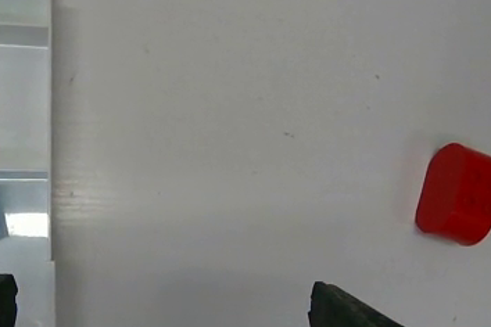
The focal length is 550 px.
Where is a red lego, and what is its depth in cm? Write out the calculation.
Location: (463, 184)
Edge pixels: (446, 238), (474, 152)
Apparent size = sqrt((474 - 446)**2 + (238 - 152)**2) = 90 px
Physical size ~ 5.7 cm
Distance = focal length * physical size / apparent size = 550 * 5.7 / 90 = 34.8 cm
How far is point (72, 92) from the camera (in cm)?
33.2
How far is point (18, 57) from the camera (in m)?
0.325
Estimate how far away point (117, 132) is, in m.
0.337
